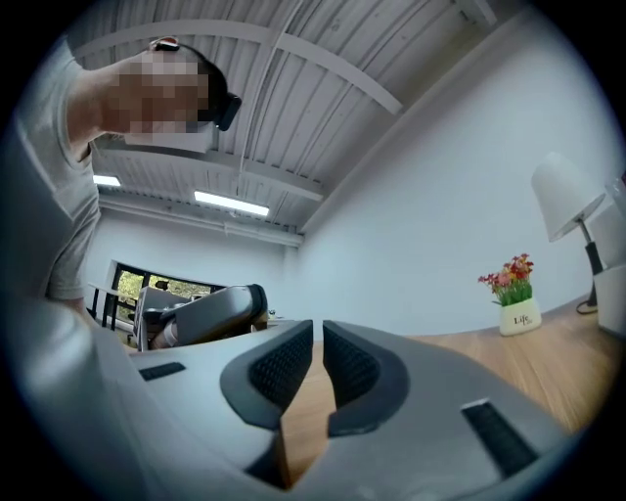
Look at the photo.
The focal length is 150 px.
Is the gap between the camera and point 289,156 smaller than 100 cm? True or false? False
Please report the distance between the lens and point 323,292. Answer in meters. 2.111 m
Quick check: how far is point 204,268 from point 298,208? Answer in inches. 93.0 in
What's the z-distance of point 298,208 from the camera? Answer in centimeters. 296.7 cm
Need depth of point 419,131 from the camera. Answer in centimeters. 100.3 cm
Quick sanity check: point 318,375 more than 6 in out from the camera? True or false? True
